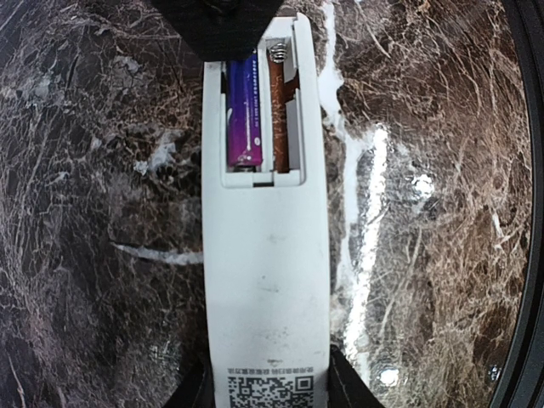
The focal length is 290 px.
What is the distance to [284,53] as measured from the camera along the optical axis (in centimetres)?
8.7

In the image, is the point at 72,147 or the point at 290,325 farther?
the point at 72,147

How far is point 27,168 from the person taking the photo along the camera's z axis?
0.336 ft

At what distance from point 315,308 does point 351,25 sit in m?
0.114

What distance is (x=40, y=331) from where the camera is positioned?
0.314 feet

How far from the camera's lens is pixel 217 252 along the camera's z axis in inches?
3.08

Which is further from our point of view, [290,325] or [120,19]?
[120,19]

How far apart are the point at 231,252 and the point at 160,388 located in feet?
0.226

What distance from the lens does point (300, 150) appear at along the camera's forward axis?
81mm

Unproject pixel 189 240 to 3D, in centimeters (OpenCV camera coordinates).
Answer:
(-2.6, 1.3, 9.9)

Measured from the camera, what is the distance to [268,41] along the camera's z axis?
8.6cm

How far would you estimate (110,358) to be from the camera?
0.095 metres

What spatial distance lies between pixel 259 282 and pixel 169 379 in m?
0.061

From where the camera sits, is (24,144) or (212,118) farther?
(24,144)

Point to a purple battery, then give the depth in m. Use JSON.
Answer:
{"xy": [241, 110], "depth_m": 0.084}

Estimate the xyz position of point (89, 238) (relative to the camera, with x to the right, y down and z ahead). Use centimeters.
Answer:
(-6.9, 1.3, 10.0)

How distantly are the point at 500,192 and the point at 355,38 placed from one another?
9.3 cm

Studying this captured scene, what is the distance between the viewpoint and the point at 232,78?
0.085 meters
